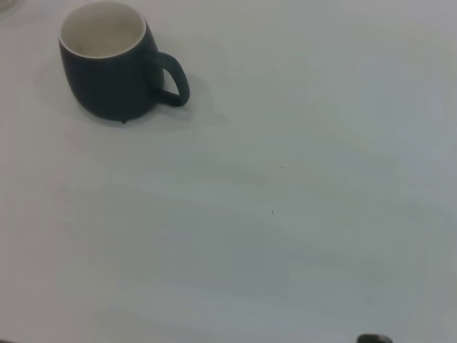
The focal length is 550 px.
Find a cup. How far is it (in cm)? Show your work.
Location: (109, 82)
Edge pixels: (66, 75), (157, 48)
Apparent size = √((157 − 66)² + (75 − 48)²) = 95 px
Actual size ≈ 9.0 cm
Distance = focal length × actual size / apparent size = 550 × 9.0 / 95 = 52.1 cm
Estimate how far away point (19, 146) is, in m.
0.561
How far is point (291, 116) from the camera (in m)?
0.590
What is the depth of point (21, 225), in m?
0.518
